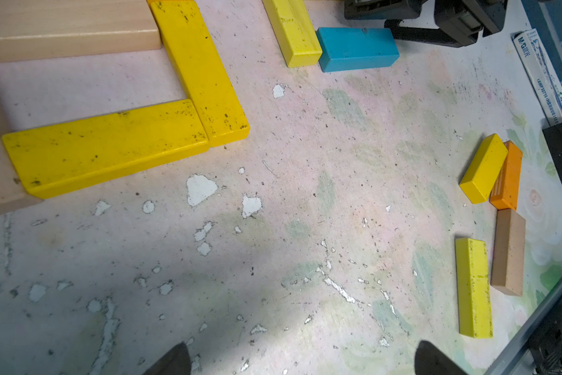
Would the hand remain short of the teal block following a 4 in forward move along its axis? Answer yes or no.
Yes.
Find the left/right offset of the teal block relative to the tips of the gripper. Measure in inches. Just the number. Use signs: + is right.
+1.9
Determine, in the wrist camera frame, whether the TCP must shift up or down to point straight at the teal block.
up
